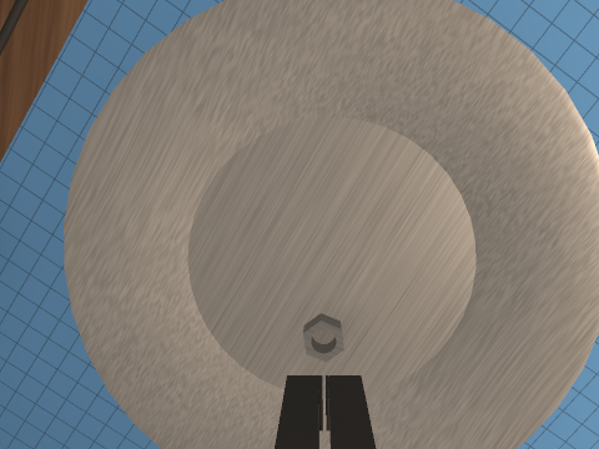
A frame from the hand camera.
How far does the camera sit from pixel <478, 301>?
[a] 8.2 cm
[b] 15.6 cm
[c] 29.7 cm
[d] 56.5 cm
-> b
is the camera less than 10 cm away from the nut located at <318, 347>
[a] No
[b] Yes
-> a
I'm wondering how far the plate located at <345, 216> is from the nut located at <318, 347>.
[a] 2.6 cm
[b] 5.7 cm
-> b
